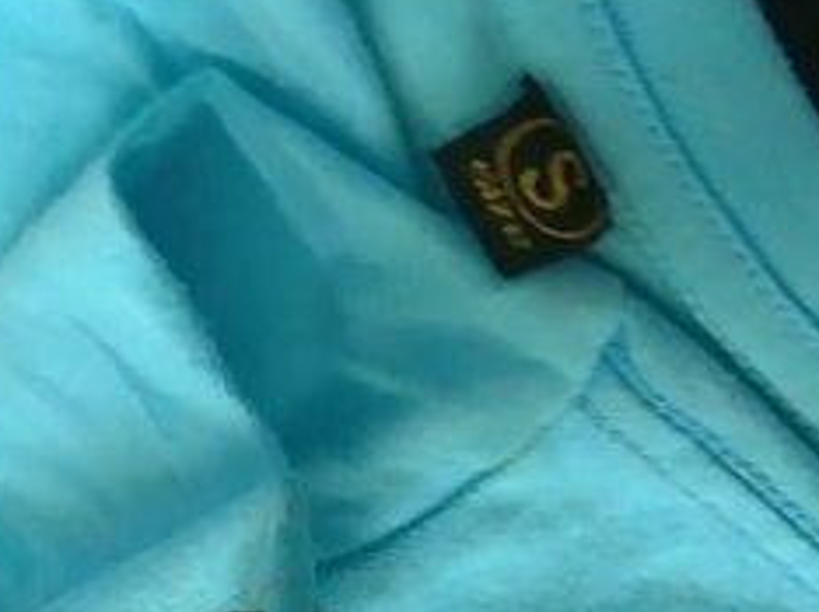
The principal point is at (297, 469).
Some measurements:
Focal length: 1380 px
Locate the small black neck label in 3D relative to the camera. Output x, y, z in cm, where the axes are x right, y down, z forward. (2.2, -2.9, 13.6)
